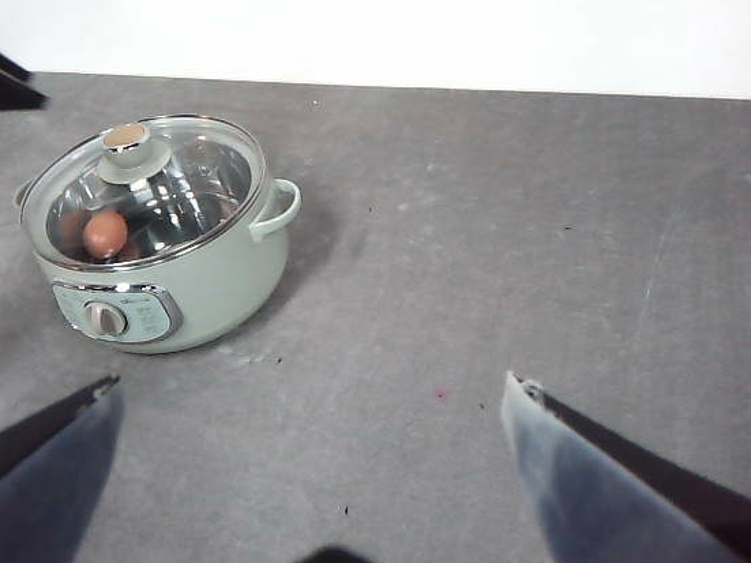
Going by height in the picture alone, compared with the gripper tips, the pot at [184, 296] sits higher.
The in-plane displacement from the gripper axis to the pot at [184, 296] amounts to 4.9in to the left and 5.7in down.
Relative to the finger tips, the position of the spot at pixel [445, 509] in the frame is lower.
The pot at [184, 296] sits 17.0in from the gripper's fingertips.
